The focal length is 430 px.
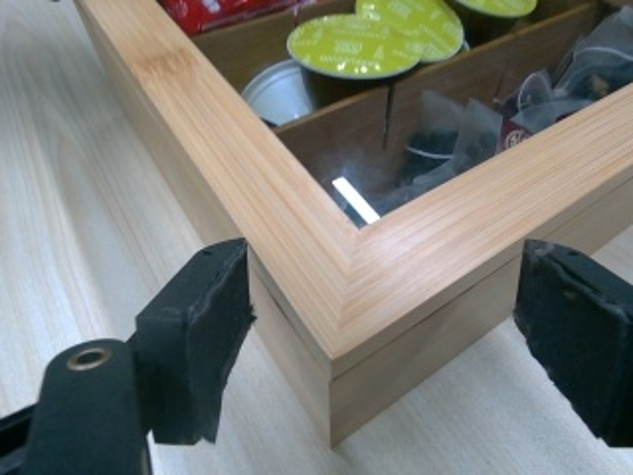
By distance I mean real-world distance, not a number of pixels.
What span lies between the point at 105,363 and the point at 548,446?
0.157m

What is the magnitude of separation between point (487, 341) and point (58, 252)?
0.199 metres

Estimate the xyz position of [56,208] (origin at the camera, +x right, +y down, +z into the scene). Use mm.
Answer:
(-131, -15, 226)

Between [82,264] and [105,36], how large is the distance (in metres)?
0.101

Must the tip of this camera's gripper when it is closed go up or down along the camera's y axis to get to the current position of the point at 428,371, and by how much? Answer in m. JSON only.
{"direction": "down", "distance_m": 0.044}

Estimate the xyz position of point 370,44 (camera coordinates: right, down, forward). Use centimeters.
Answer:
(2.1, -7.4, 16.4)

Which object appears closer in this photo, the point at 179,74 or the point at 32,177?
the point at 179,74

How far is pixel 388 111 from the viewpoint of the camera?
0.548 feet

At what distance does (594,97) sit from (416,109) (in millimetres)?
81

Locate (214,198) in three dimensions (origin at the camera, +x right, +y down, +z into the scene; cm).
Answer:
(-2.7, -1.0, 11.6)

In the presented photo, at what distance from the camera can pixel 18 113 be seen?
0.894 ft

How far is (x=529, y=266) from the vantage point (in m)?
0.092

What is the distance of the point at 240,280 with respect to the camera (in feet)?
0.289

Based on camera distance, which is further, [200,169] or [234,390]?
[234,390]

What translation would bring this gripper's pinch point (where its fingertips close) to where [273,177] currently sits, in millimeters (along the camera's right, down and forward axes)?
(-27, -22, 3)

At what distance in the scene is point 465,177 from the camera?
0.113 m

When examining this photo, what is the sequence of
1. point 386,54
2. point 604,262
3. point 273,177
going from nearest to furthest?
1. point 273,177
2. point 386,54
3. point 604,262

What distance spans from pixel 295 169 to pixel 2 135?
23.2 cm

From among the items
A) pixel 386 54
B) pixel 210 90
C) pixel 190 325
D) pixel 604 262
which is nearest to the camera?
pixel 190 325

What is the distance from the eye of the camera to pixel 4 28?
13.14 inches

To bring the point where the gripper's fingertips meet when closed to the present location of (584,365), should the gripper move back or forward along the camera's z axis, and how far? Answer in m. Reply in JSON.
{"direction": "back", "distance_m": 0.040}

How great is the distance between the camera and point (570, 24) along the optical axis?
0.629ft

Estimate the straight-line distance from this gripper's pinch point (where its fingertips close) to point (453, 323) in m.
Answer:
0.036

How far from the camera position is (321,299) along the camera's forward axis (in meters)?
0.093

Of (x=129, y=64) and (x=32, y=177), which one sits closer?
(x=129, y=64)

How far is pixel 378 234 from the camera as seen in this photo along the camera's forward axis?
102mm

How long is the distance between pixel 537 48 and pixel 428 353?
0.150m
